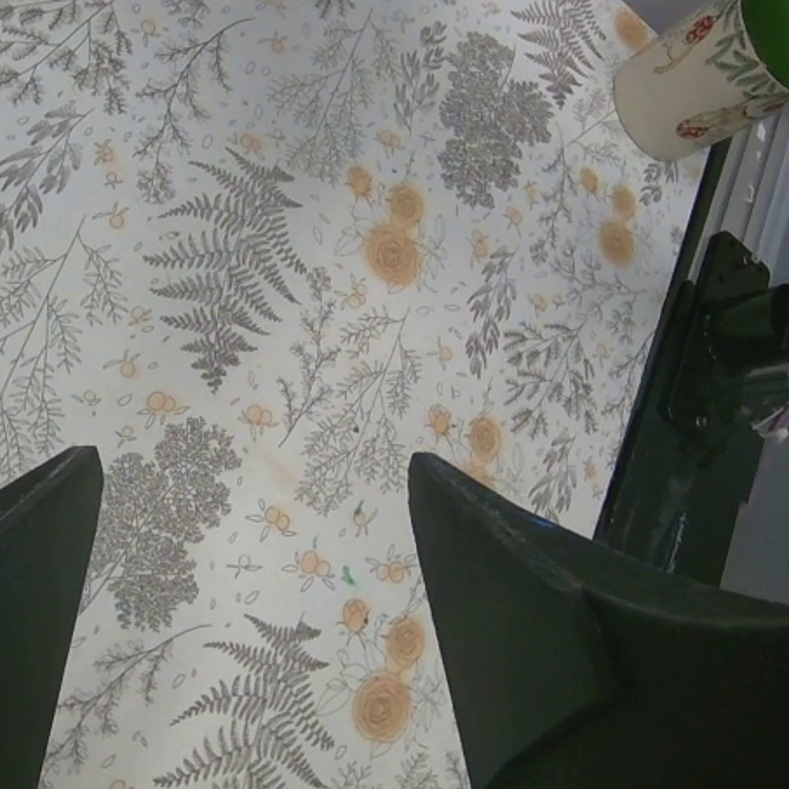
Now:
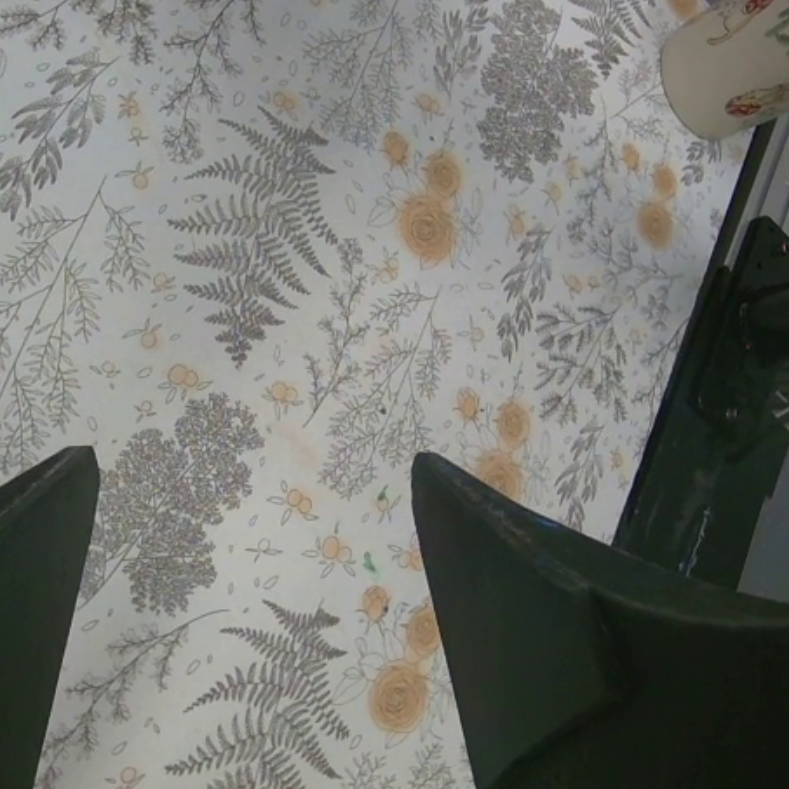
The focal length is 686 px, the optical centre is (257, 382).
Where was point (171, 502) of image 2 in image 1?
[153, 522]
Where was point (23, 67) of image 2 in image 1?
[5, 121]
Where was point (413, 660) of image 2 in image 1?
[395, 671]
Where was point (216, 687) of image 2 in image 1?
[202, 700]
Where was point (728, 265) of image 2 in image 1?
[692, 279]
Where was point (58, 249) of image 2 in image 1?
[40, 288]
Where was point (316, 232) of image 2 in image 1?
[285, 262]
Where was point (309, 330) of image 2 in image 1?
[281, 355]
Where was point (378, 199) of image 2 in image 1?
[344, 229]
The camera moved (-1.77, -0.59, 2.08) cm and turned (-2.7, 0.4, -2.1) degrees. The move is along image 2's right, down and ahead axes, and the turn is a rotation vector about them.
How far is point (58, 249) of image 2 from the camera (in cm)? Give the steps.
Match in image 1: (40, 288)
Lens distortion: small
With the camera's turn undone = (40, 288) rotated by (2.7, -0.4, 2.1) degrees = (37, 246)
Parallax in x = 37 − 58 = -21 px
Pixels from centre = 37 − 257 = -220 px
Depth = (focal length × move right − pixels from centre × move ahead) ÷ parallax = (686 × (-1.77) − (-220) × 2.08) ÷ (-21) = (-1214.22 − (-457.6)) ÷ (-21) = -756.62 ÷ (-21) = 36.0 cm
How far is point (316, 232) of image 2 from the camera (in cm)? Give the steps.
Match in image 1: (285, 262)
Lens distortion: small
With the camera's turn undone = (285, 262) rotated by (2.7, -0.4, 2.1) degrees = (285, 229)
Parallax in x = 285 − 316 = -31 px
Pixels from centre = 285 − 257 = 28 px
Depth = (focal length × move right − pixels from centre × move ahead) ÷ parallax = (686 × (-1.77) − 28 × 2.08) ÷ (-31) = (-1214.22 − 58.24) ÷ (-31) = -1272.46 ÷ (-31) = 41.0 cm
